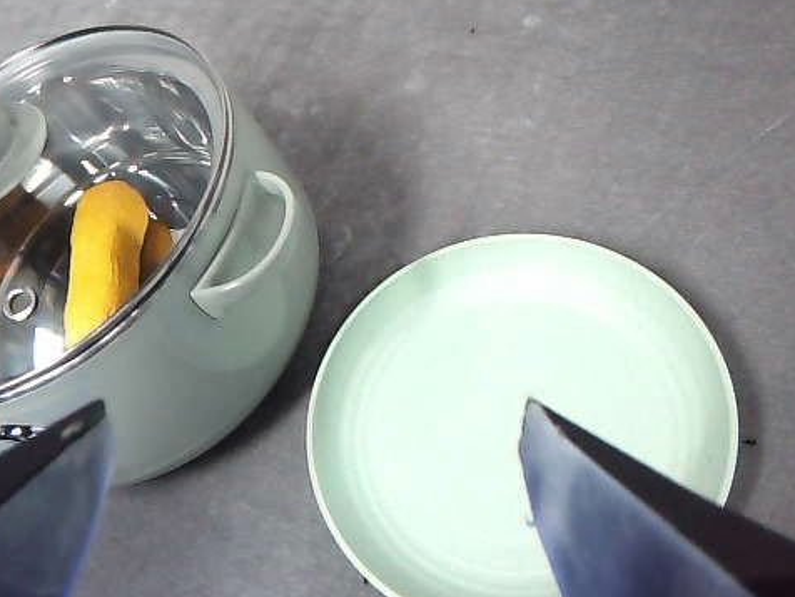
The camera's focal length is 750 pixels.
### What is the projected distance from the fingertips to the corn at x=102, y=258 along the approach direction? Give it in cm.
28.8 cm

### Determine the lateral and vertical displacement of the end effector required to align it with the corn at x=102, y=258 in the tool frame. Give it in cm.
left 12.2 cm, down 7.5 cm

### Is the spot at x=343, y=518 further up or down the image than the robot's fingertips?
down

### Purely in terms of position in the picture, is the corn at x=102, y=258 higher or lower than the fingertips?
higher

